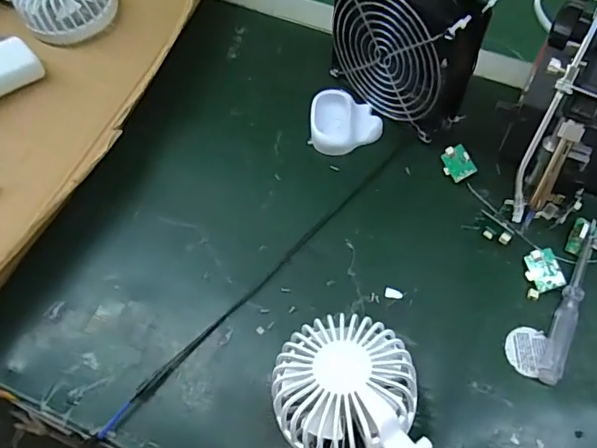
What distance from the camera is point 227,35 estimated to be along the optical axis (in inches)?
20.13

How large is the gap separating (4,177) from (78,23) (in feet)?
0.539

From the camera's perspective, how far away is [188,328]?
0.364 metres

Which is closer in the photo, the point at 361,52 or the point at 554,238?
the point at 554,238

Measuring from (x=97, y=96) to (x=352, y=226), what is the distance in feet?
0.833

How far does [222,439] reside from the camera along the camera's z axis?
32.7cm

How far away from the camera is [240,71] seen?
490 mm

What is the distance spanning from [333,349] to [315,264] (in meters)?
0.094

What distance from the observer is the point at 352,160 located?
432 mm

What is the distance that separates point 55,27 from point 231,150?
0.683 ft

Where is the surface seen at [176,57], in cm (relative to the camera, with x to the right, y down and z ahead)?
(-11.6, -15.8, 49.4)

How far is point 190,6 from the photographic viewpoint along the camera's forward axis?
1.537 ft

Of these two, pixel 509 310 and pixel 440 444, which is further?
pixel 509 310

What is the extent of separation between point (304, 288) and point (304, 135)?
0.144m

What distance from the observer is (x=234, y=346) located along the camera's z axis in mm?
357

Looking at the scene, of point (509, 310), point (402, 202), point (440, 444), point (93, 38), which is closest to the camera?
point (440, 444)

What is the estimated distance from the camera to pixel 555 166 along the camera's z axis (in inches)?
10.79

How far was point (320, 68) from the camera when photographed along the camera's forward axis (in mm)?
484

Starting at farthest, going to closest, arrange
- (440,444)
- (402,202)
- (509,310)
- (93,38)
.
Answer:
(93,38) → (402,202) → (509,310) → (440,444)

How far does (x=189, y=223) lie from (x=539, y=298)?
0.271m

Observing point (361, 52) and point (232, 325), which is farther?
point (361, 52)

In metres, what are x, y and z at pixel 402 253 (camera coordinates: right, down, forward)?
(0.080, 0.023, 0.387)

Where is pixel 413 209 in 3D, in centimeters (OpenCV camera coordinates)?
(9.3, -1.1, 40.4)
